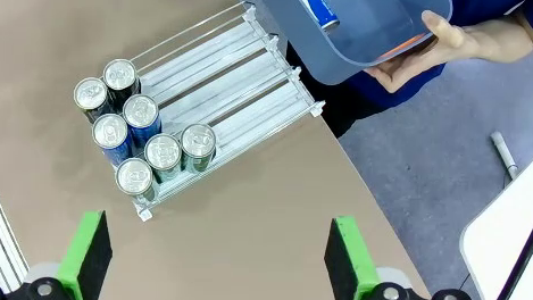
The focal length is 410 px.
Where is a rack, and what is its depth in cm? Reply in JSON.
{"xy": [221, 74], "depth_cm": 76.2}
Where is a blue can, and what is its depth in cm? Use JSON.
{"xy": [110, 131], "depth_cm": 57.2}
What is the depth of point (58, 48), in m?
0.764
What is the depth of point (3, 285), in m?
0.736
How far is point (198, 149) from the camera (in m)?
0.574
